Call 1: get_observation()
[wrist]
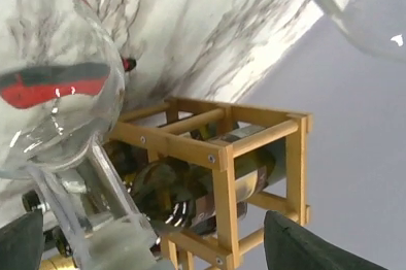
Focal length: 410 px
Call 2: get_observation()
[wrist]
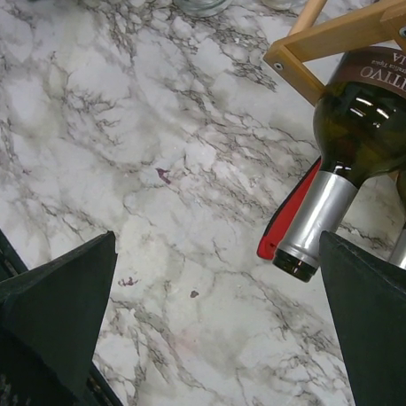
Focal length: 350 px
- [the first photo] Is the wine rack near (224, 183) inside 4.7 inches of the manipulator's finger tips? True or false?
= False
